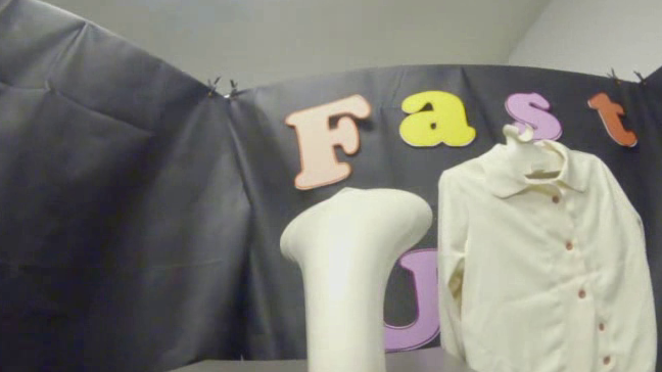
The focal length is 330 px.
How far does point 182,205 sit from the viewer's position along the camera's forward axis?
0.784 m

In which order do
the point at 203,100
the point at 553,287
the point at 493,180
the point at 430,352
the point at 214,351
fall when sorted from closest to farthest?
1. the point at 553,287
2. the point at 430,352
3. the point at 493,180
4. the point at 214,351
5. the point at 203,100

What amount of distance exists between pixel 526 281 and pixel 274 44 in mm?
2284

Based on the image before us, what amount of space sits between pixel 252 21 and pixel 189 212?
1.800 meters

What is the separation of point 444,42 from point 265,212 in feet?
7.257

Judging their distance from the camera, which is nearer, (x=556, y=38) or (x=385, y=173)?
(x=385, y=173)

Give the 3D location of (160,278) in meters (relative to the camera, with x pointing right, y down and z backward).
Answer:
(-0.376, 0.210, -0.638)

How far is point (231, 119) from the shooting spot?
1125 millimetres

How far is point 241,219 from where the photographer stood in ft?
2.887

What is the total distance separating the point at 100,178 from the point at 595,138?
4.814 ft

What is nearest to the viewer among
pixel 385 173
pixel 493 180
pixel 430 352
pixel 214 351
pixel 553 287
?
pixel 553 287

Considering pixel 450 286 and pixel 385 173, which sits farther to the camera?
pixel 385 173

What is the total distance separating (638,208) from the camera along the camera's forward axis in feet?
2.576

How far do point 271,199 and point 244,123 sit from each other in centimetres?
35.2

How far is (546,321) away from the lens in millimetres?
415

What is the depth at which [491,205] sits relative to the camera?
543 mm

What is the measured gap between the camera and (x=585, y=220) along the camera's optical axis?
50.4 centimetres

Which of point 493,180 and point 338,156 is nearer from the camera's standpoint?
point 493,180

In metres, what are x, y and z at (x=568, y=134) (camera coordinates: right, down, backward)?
(0.807, -0.260, -0.950)

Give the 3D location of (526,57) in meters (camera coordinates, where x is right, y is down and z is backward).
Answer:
(1.485, -1.283, -2.174)

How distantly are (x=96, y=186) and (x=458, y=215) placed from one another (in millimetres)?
707

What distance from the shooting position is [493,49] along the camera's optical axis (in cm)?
236.5

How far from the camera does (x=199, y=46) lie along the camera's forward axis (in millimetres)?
2025
